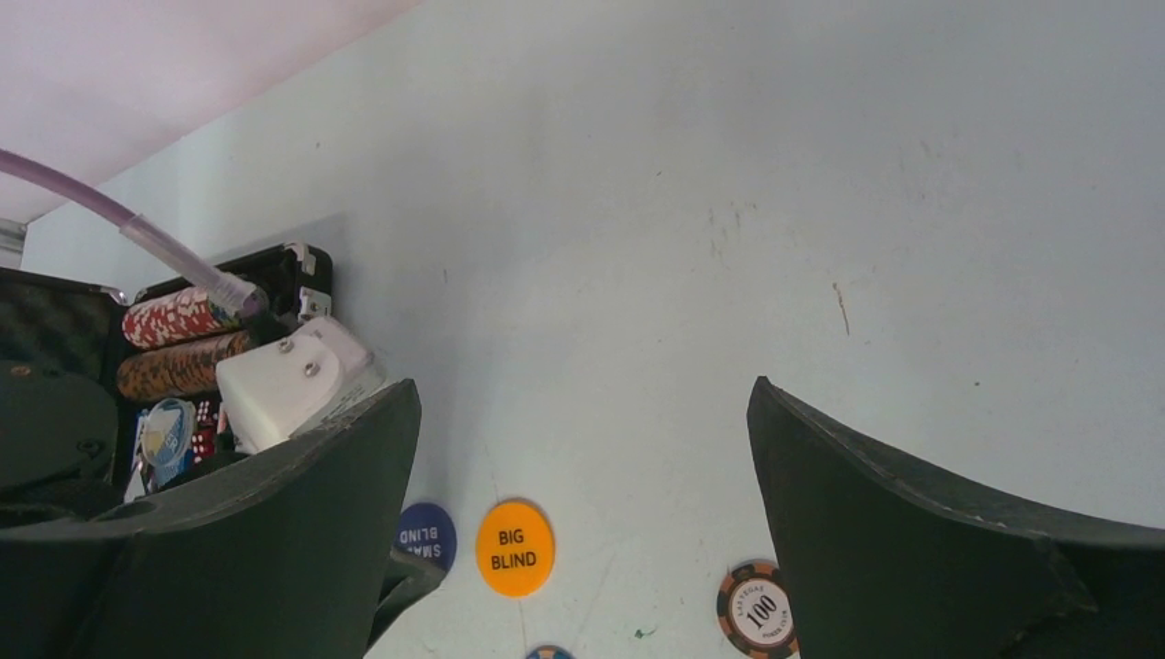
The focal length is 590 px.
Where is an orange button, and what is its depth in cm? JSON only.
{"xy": [515, 538], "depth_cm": 31.9}
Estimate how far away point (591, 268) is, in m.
0.338
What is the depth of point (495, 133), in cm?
39.3
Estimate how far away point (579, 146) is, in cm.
36.0
